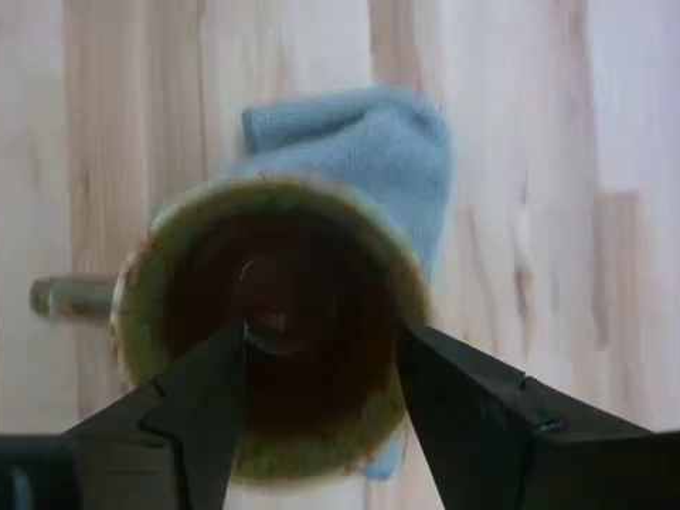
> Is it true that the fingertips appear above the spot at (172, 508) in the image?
yes
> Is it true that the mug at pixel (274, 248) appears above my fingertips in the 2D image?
yes
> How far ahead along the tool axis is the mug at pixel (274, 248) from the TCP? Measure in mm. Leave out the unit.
136
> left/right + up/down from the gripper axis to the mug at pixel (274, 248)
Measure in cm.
left: 1.2, down: 2.6
